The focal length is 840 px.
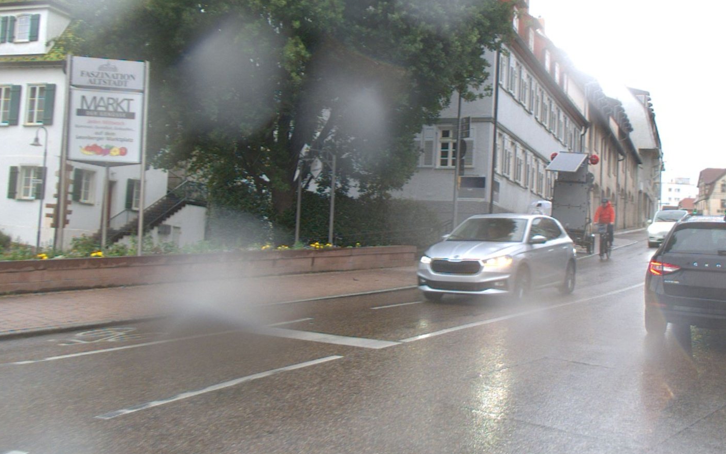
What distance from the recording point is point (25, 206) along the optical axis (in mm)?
35124

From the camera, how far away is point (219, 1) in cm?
2076

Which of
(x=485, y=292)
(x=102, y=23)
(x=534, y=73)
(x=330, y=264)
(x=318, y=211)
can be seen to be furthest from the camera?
(x=534, y=73)

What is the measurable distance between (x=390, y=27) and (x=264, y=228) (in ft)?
20.4

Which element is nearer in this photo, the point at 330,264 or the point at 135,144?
the point at 135,144

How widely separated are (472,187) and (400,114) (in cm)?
689

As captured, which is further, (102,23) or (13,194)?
(13,194)

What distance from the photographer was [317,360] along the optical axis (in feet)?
26.6

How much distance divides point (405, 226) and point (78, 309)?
14381 mm

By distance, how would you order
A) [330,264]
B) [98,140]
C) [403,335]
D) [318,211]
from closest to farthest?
[403,335]
[98,140]
[330,264]
[318,211]

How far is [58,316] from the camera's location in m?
10.8

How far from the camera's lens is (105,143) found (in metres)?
15.3

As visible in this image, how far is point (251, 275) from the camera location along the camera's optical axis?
16.3m

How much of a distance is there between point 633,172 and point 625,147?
24.2ft

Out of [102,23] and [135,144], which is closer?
[135,144]

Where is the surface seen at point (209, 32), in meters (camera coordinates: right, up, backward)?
(-3.65, 4.41, -19.82)

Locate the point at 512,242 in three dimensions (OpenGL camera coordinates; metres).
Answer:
(2.48, -0.24, -13.84)

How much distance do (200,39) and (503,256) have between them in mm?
10406

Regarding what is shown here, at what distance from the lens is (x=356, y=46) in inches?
768

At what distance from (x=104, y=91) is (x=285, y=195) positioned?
8464 mm

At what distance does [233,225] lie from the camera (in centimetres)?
2230

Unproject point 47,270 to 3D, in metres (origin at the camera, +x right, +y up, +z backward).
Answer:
(-4.84, -0.64, -12.96)

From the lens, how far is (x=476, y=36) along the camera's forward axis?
20.1 meters
